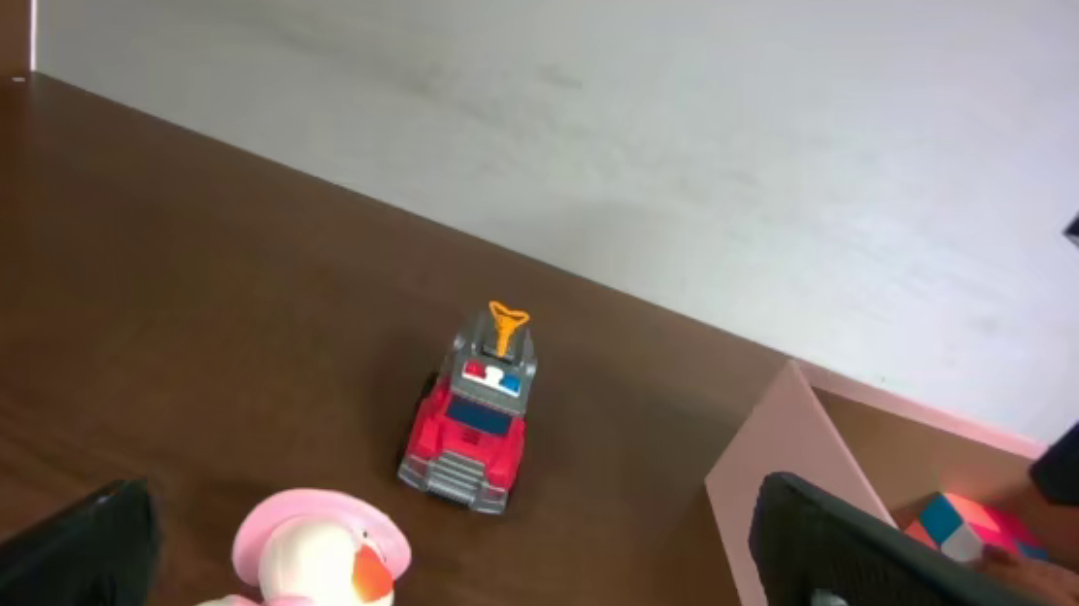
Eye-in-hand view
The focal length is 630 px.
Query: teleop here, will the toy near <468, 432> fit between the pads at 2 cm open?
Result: no
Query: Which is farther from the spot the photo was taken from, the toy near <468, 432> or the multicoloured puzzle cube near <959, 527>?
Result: the multicoloured puzzle cube
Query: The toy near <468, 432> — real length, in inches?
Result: 4.2 in
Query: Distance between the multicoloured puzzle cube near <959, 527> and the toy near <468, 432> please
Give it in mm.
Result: 305 mm
